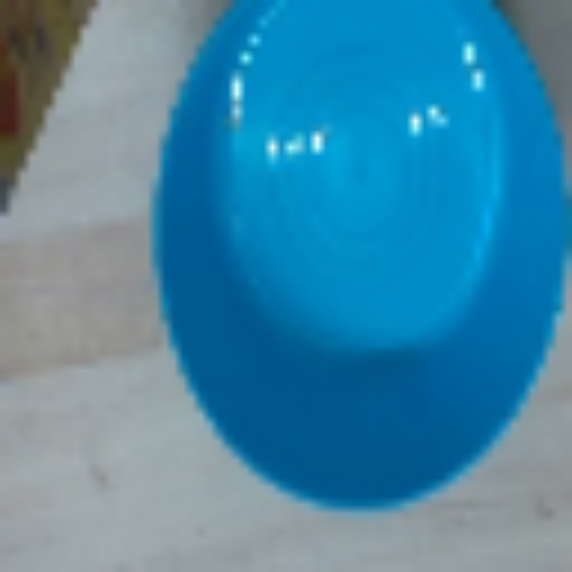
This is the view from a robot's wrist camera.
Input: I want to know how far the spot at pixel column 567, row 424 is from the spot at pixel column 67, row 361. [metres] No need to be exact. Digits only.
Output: 0.20
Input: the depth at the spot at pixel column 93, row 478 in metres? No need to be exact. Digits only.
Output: 0.47
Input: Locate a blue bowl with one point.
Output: column 361, row 227
